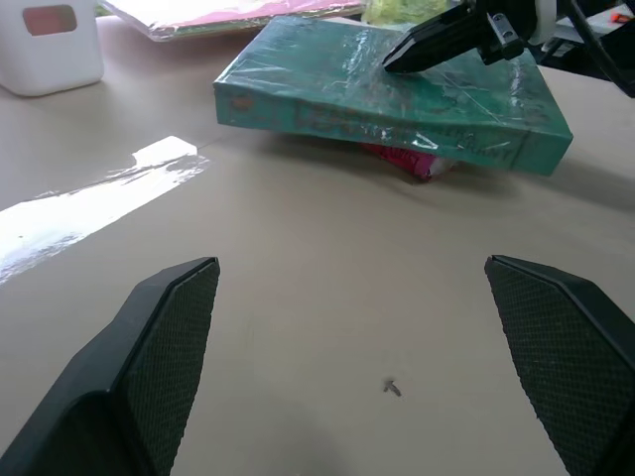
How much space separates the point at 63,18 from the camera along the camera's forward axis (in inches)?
12.01

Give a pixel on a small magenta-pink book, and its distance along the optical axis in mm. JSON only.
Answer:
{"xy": [411, 161], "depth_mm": 276}

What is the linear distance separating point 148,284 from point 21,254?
0.165 meters

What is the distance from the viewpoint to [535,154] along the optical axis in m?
0.246

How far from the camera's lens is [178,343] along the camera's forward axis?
0.074 meters

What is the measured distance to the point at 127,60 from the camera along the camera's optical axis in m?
0.417

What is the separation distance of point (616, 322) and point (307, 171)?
0.228m

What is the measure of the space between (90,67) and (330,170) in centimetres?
24.3

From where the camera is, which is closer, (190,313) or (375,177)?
(190,313)

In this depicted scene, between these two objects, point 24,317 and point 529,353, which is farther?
point 24,317

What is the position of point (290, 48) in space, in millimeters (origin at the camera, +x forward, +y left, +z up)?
(313, 22, 155)

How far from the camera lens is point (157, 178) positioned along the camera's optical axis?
25.6cm

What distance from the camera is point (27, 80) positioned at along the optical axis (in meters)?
0.316

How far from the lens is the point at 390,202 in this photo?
0.843ft

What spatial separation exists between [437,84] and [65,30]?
0.972 ft

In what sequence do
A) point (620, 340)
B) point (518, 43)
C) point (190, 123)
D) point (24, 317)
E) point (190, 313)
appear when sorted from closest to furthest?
point (620, 340) < point (190, 313) < point (24, 317) < point (518, 43) < point (190, 123)

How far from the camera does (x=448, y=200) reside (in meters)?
0.265

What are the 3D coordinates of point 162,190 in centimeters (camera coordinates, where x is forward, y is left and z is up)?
(24.5, 9.8, 3.1)
